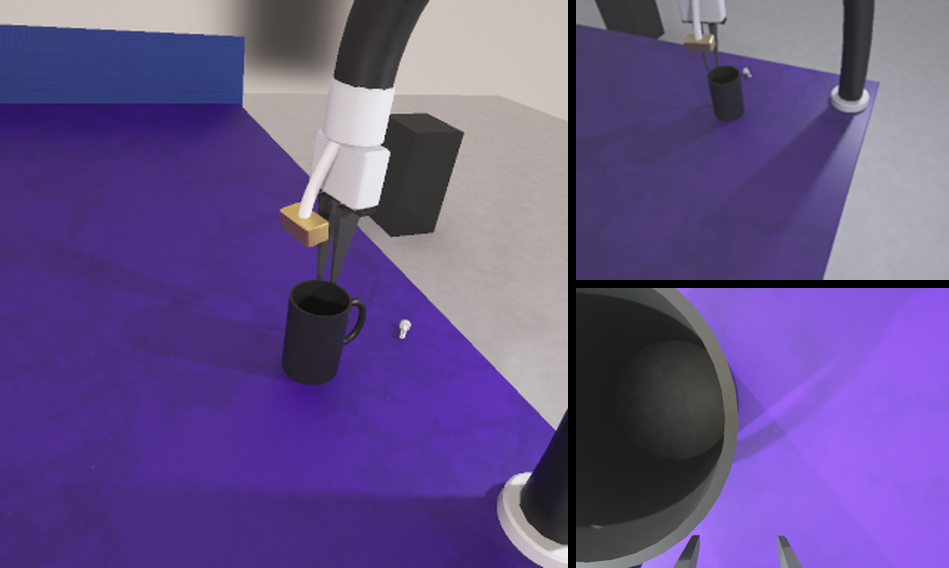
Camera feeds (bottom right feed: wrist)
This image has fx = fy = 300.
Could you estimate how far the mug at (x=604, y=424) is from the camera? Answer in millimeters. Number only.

147

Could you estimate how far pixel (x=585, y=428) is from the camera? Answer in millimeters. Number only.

129

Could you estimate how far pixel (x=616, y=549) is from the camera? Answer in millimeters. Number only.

73

